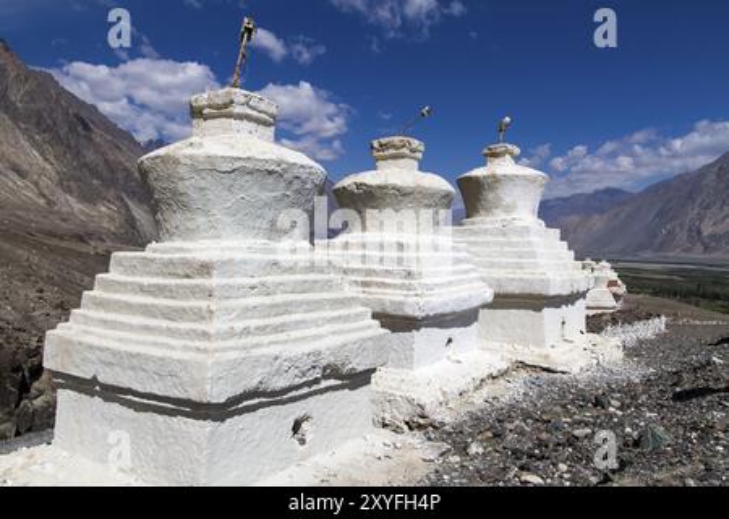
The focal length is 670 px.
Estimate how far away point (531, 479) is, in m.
5.598
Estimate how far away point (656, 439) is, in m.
6.287
